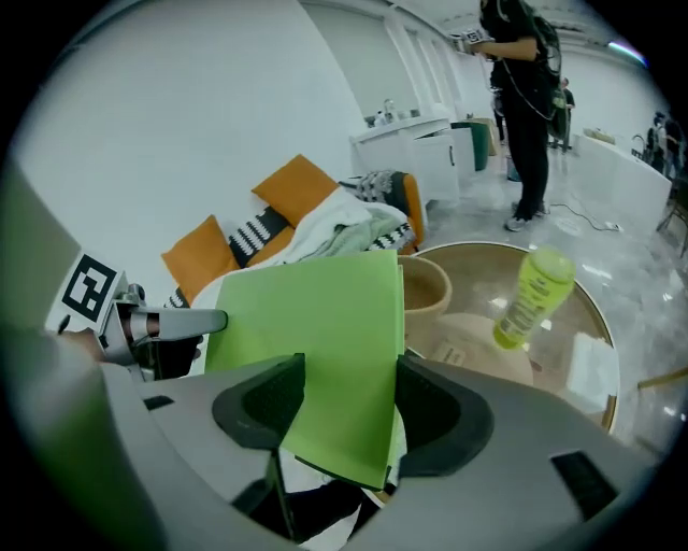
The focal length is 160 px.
What distance separates the spot at column 252, row 210 from the camera in centimetres? Answer: ~86.6 cm.
Can you tell how far the book at column 321, row 322 is from the camera in centimetres? Answer: ~10.5 cm.
which of the spot at column 496, row 252 and the spot at column 282, row 207 does the camera see from farther away Answer: The spot at column 282, row 207.
Camera distance of the spot at column 443, row 241 in centimetres? Answer: ~102.4 cm.
For this image, is the spot at column 315, row 216 less than 30 cm away from the camera? Answer: No.
I wonder if the spot at column 311, row 250 is further away from the camera than the spot at column 320, row 181. Answer: No.
